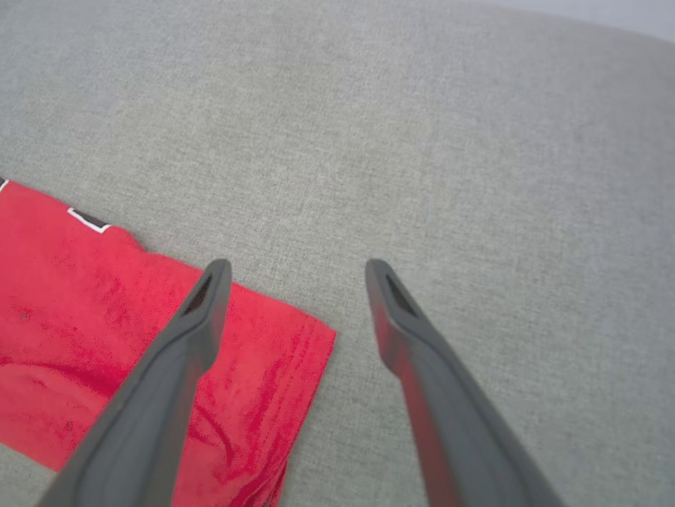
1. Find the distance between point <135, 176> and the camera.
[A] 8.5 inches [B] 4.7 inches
[A] 8.5 inches
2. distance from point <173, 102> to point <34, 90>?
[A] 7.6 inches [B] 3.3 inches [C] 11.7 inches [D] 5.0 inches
[D] 5.0 inches
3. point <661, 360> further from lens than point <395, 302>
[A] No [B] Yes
[B] Yes
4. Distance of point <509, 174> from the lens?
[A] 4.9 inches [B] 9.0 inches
[B] 9.0 inches
